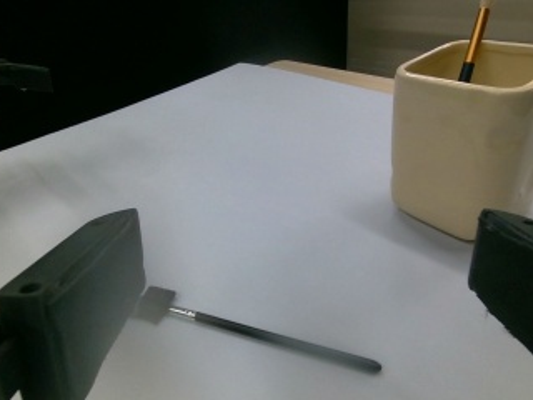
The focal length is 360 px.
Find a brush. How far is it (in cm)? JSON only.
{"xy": [272, 332], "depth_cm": 21.5}
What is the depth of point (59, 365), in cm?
5.9
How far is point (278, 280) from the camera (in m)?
0.247
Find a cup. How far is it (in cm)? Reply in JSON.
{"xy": [480, 132], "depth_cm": 19.6}
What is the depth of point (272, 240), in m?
0.280
